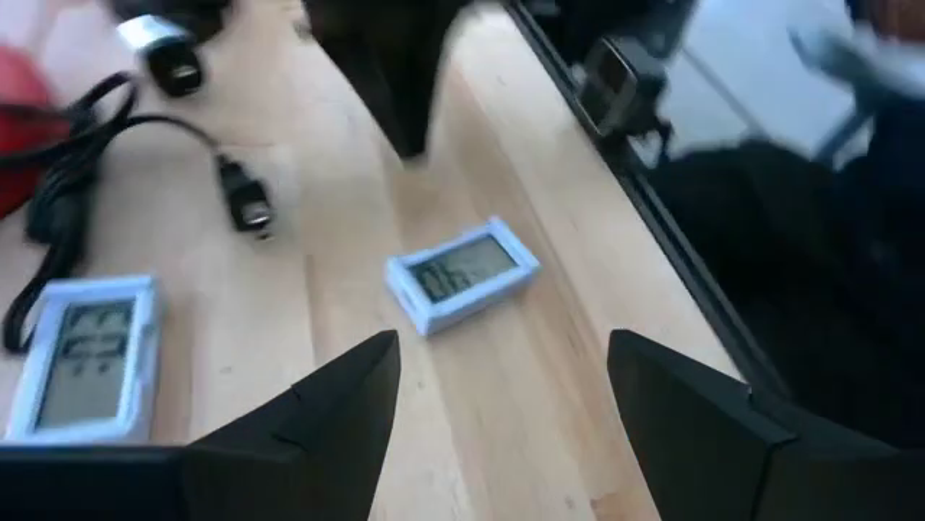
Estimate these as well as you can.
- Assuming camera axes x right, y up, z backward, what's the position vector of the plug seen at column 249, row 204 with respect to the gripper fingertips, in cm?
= [-10.6, 4.6, -9.6]
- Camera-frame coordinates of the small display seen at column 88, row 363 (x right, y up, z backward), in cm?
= [-12.6, -3.3, -15.5]
